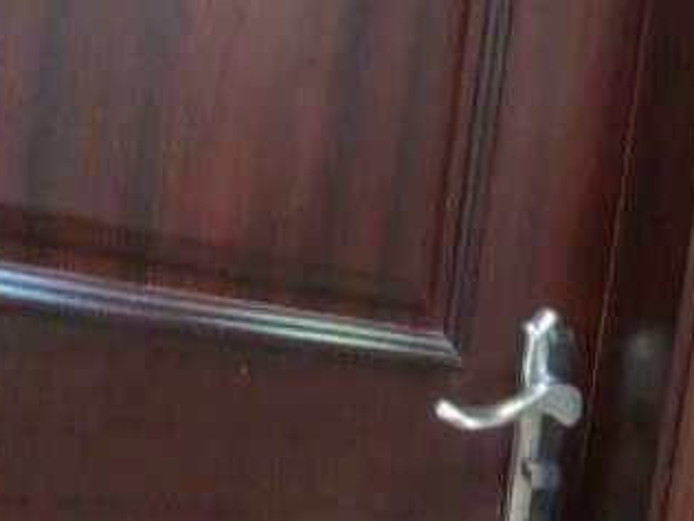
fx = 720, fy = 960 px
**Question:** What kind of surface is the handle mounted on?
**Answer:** A dark reddish-brown panelled surface

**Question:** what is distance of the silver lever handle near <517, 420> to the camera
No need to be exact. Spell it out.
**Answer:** five hundred ten millimetres

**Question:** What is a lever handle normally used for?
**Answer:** Opening and closing a door

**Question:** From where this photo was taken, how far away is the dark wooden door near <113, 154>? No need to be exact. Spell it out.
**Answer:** four hundred sixty-one millimetres

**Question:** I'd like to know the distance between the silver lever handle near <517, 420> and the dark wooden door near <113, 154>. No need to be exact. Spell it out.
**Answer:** two hundred ninety-seven millimetres

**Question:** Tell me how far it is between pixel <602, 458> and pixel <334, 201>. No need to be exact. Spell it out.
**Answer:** two hundred thirty-seven millimetres

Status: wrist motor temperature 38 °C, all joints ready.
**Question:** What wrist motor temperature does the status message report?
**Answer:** 38 °C

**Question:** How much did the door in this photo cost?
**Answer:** Can't tell from the photo

